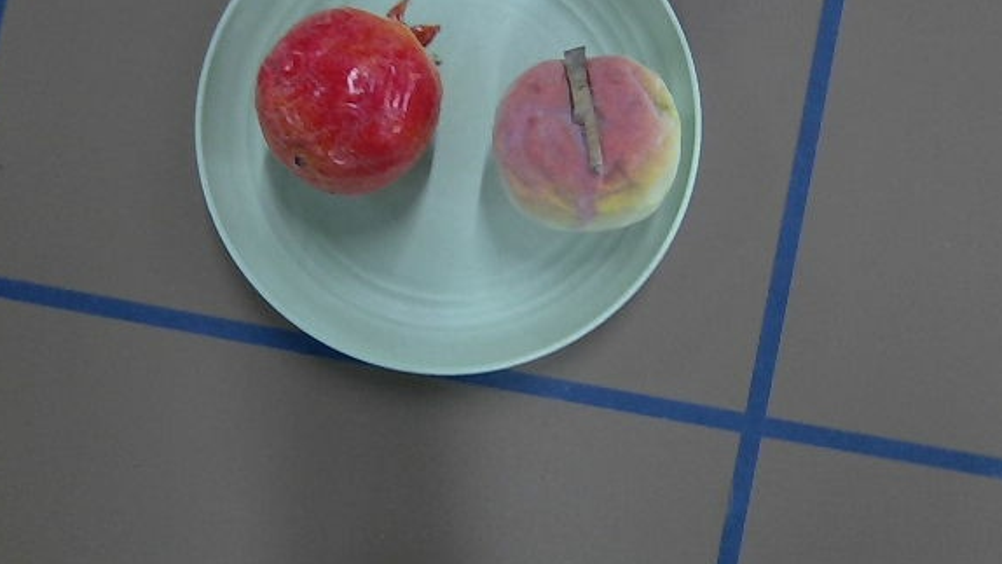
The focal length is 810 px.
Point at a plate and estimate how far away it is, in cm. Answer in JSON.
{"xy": [426, 276], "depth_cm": 38.8}
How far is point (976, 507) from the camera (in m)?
0.397
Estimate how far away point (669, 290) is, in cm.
39.7
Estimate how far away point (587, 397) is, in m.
0.395
